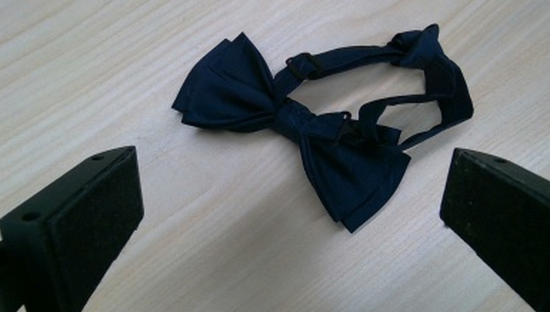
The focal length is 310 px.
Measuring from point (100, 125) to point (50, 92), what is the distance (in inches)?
1.38

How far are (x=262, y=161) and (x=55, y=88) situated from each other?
122mm

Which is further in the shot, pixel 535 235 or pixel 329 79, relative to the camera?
pixel 329 79

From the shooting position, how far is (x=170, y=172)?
16.0 cm

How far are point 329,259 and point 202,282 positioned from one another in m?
0.064

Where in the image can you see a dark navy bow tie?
[303, 129]

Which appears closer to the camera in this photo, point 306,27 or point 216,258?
point 216,258

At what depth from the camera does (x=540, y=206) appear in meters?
0.064

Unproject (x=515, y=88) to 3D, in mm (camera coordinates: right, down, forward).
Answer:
(130, -37, 169)

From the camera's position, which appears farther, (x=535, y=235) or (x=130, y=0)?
(x=130, y=0)

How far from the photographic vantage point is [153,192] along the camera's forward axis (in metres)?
0.159

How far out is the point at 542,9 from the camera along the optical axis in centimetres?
17.7

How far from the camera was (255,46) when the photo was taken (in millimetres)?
173

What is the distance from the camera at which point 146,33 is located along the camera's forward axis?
17.4 cm

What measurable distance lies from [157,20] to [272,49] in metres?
0.067

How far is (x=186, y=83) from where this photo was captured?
0.163 metres

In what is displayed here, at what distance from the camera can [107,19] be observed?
0.574 ft

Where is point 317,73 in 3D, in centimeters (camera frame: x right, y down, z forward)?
(2.2, -4.1, 15.7)
